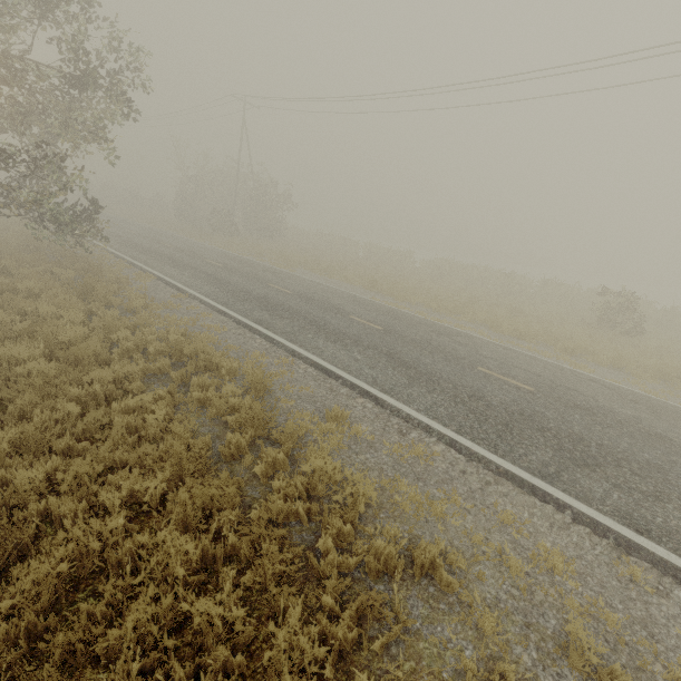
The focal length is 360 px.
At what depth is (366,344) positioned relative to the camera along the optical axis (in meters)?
10.6

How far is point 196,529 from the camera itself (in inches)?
169

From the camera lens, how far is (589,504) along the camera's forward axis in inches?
216

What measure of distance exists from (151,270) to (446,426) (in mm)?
14772

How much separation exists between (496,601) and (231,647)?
2.86 metres

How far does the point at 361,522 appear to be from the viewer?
476 cm

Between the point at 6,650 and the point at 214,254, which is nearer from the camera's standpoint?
the point at 6,650

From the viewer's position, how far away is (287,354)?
961cm

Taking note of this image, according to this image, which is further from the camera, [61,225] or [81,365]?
[61,225]

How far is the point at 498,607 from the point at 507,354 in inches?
355

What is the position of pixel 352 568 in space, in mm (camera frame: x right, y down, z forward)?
(142, 2627, 4079)

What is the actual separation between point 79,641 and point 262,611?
1.59m

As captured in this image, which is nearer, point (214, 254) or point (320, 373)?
point (320, 373)

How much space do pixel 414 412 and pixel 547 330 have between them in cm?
1241

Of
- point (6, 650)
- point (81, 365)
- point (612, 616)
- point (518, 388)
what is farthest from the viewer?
point (518, 388)

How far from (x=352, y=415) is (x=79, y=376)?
17.7 feet

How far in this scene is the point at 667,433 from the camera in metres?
7.92

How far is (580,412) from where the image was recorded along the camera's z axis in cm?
823

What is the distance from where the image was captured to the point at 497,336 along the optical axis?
1468cm

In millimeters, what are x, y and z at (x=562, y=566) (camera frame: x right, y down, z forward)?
(2748, 2799, 4394)

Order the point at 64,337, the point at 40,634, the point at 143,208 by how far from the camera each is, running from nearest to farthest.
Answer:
the point at 40,634
the point at 64,337
the point at 143,208

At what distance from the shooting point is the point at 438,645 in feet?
11.5
